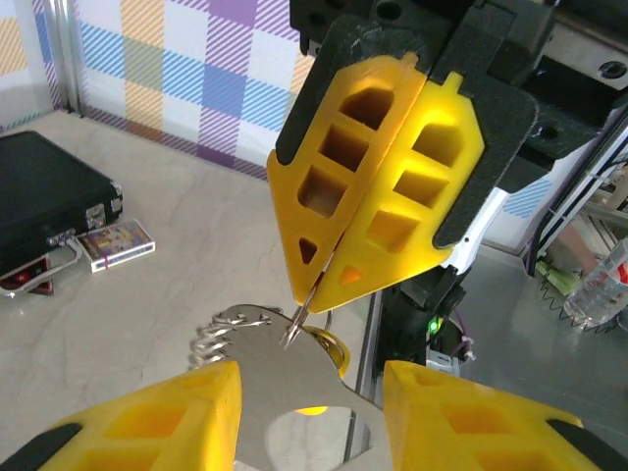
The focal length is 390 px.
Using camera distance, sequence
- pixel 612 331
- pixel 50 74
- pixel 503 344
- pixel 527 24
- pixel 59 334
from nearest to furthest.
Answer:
pixel 527 24
pixel 59 334
pixel 503 344
pixel 612 331
pixel 50 74

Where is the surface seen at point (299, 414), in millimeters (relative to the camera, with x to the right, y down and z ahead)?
(-10, 199, 430)

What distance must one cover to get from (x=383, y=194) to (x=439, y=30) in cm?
4.1

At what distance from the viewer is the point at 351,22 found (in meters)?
0.09

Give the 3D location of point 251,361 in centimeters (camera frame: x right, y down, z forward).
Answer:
(-1.7, 3.8, 11.6)

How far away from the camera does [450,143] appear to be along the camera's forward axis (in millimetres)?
91

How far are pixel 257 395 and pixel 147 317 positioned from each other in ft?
1.33

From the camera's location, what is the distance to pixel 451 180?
89 mm

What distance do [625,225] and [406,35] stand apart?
4.110ft

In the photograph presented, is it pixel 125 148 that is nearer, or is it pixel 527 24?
pixel 527 24

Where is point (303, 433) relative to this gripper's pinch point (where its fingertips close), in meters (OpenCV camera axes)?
(-0.006, 0.178, 0.323)

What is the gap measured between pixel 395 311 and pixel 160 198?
1.412 ft

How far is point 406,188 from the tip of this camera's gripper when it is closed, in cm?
5.3

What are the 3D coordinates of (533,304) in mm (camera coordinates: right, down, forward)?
(402, 121, 683)

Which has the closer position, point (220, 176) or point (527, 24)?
point (527, 24)

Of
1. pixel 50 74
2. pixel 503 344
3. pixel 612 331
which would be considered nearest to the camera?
pixel 503 344

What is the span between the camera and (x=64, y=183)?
528 millimetres

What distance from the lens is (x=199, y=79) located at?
2.531 feet

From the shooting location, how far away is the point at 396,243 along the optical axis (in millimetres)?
96

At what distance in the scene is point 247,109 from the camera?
0.78 metres

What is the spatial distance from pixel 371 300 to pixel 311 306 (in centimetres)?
50.7

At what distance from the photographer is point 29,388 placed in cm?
38.4

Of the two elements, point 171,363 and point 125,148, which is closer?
point 171,363

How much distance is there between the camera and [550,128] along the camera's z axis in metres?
0.12

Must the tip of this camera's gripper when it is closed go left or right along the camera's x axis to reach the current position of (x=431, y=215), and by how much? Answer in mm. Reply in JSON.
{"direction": "right", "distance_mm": 28}

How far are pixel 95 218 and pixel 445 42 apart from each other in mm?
560

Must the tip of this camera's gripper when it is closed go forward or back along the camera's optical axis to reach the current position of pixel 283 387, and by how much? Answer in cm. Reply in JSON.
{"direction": "forward", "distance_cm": 2.5}
